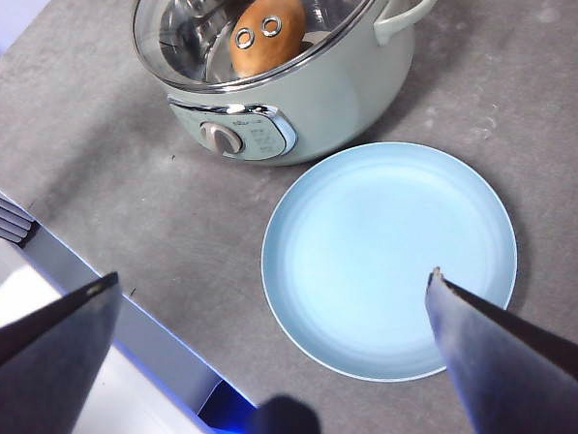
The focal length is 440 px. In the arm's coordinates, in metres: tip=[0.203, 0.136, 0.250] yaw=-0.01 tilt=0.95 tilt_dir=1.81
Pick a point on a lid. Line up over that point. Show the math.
Lid: at (182, 27)
Where the gripper would land: (372, 390)
Gap right in the picture ≈ -0.144 m
Gap up in the picture ≈ 0.332 m
Picture right, in the arm's axes = (cos(yaw), sin(yaw)) = (cos(-0.01), sin(-0.01)) = (1.000, -0.010)
Picture up, in the arm's axes = (-sin(yaw), cos(yaw)) = (0.010, 1.000)
Move = gap right × picture right + gap up × picture up = -0.144 × (1.000, -0.010) + 0.332 × (0.010, 1.000) = (-0.141, 0.333) m
New position = tip + move = (0.203, 0.136) + (-0.141, 0.333) = (0.062, 0.469) m
Distance to move = √((-0.141)² + 0.333²) = 0.362 m
Lined up before moving (within 0.02 m)? 0.362 ≥ 0.02, so no
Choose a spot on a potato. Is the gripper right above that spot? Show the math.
Potato: at (263, 31)
Where the gripper would land: (372, 390)
Gap right in the picture ≈ -0.051 m
Gap up in the picture ≈ 0.277 m
Picture right, in the arm's axes = (cos(yaw), sin(yaw)) = (cos(-0.01), sin(-0.01)) = (1.000, -0.010)
Picture up, in the arm's axes = (-sin(yaw), cos(yaw)) = (0.010, 1.000)
Move = gap right × picture right + gap up × picture up = -0.051 × (1.000, -0.010) + 0.277 × (0.010, 1.000) = (-0.048, 0.278) m
New position = tip + move = (0.203, 0.136) + (-0.048, 0.278) = (0.155, 0.414) m
Distance to move = √((-0.048)² + 0.278²) = 0.282 m
Lined up (within 0.02 m)? 0.282 ≥ 0.02, so no
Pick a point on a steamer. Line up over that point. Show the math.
Steamer: at (335, 85)
Where the gripper would land: (372, 390)
Gap right in the picture ≈ 0.006 m, after correcting for the viewing angle (in raw pixels, the point is left of the landing spot)
Gap up in the picture ≈ 0.207 m
Picture right, in the arm's axes = (cos(yaw), sin(yaw)) = (cos(-0.01), sin(-0.01)) = (1.000, -0.010)
Picture up, in the arm's axes = (-sin(yaw), cos(yaw)) = (0.010, 1.000)
Move = gap right × picture right + gap up × picture up = 0.006 × (1.000, -0.010) + 0.207 × (0.010, 1.000) = (0.008, 0.207) m
New position = tip + move = (0.203, 0.136) + (0.008, 0.207) = (0.211, 0.343) m
Distance to move = √(0.008² + 0.207²) = 0.207 m
Lined up before moving (within 0.02 m)? 0.207 ≥ 0.02, so no
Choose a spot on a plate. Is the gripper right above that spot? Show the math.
Plate: at (389, 259)
Where the gripper would land: (372, 390)
Gap right in the picture ≈ 0.026 m
Gap up in the picture ≈ 0.099 m
Picture right, in the arm's axes = (cos(yaw), sin(yaw)) = (cos(-0.01), sin(-0.01)) = (1.000, -0.010)
Picture up, in the arm's axes = (-sin(yaw), cos(yaw)) = (0.010, 1.000)
Move = gap right × picture right + gap up × picture up = 0.026 × (1.000, -0.010) + 0.099 × (0.010, 1.000) = (0.027, 0.099) m
New position = tip + move = (0.203, 0.136) + (0.027, 0.099) = (0.230, 0.235) m
Distance to move = √(0.027² + 0.099²) = 0.103 m
Lined up (within 0.02 m)? 0.103 ≥ 0.02, so no
